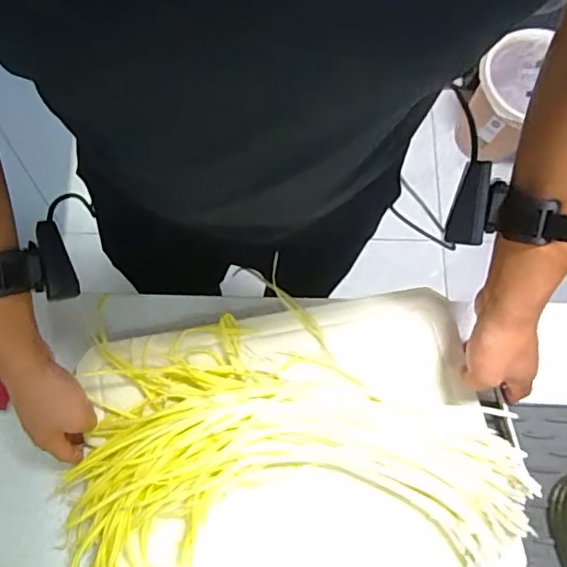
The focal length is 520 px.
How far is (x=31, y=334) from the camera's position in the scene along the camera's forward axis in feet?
1.366

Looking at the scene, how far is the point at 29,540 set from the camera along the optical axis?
0.494 meters

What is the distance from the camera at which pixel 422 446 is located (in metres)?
0.524

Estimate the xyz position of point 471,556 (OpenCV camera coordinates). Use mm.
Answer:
(174, 263, 511)

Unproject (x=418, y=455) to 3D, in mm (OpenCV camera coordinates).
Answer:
(124, 167, 514)

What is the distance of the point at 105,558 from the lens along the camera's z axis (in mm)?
460

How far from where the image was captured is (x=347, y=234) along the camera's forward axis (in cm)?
71.1

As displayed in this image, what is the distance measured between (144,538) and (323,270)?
44.7 cm

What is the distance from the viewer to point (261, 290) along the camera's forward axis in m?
1.277

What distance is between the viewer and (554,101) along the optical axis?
0.417 m

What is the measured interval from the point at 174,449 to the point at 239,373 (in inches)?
4.60

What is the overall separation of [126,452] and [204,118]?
31.9 centimetres

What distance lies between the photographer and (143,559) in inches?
18.84

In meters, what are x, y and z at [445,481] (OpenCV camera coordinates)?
(0.147, 0.190, 0.507)

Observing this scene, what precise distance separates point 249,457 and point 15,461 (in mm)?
261

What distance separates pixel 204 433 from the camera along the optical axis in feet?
1.510
